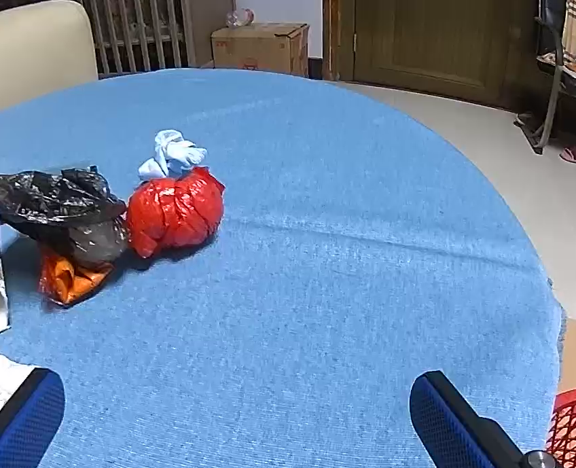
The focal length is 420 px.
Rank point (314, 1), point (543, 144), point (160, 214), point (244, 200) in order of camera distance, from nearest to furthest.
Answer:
1. point (160, 214)
2. point (244, 200)
3. point (543, 144)
4. point (314, 1)

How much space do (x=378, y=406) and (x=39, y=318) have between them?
224mm

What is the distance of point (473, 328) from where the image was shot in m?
0.246

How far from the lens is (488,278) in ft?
0.924

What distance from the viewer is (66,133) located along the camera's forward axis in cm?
49.3

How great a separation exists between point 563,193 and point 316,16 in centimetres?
167.5

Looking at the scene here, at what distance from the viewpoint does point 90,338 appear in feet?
0.773

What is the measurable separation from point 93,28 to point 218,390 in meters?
2.331

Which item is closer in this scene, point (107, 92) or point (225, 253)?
point (225, 253)

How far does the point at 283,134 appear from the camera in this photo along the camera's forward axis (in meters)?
0.463

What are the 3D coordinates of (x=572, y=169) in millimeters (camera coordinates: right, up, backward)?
(1436, 329, -1731)

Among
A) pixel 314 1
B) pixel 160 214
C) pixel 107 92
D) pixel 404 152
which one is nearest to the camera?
pixel 160 214

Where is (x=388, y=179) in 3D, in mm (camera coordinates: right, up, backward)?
(96, 51, -386)

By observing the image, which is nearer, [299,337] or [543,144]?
[299,337]

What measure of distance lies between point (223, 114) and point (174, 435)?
1.354 feet

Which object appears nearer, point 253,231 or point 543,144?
point 253,231

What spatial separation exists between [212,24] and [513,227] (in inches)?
85.04

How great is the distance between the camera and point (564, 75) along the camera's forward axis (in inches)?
60.85

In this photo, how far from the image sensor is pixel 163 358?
228mm

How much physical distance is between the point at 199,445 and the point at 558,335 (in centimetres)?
24.9

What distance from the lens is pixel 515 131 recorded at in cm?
203.7

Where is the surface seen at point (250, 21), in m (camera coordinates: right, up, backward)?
(-0.188, 1.276, -2.281)

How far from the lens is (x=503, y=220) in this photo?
1.118 ft
